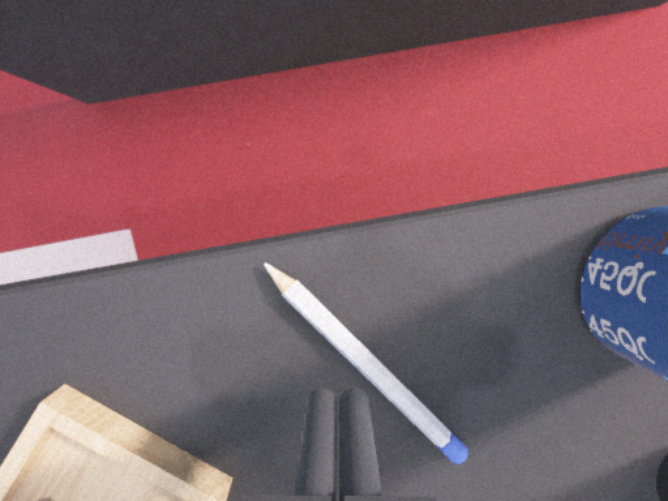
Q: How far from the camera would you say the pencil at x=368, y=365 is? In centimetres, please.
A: 15.5 cm
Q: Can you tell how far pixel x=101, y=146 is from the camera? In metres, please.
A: 0.954 m
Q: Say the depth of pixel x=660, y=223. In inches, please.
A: 5.3 in
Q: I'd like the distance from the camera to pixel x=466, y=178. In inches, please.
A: 39.4 in
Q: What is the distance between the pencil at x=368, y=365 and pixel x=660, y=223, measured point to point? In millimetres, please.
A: 120 mm
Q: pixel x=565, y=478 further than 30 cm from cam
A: no
